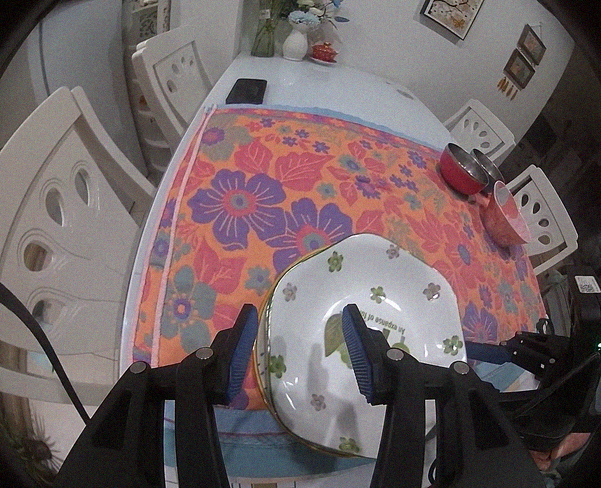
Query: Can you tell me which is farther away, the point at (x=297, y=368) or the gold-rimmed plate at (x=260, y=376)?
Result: point at (x=297, y=368)
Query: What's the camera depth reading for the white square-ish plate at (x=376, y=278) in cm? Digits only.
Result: 21.0
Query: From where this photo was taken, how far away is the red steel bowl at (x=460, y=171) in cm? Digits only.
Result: 33.6
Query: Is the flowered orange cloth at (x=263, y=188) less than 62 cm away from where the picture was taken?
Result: Yes.
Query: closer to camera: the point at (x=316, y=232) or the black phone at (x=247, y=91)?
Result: point at (x=316, y=232)
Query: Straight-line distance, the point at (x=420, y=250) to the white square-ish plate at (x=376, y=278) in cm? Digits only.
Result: 11.6
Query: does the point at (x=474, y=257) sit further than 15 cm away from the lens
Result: Yes.
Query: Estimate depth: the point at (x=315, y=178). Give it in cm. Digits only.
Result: 30.1
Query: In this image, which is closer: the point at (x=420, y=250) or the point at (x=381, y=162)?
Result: point at (x=420, y=250)
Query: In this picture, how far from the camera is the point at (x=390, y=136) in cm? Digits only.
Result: 43.4
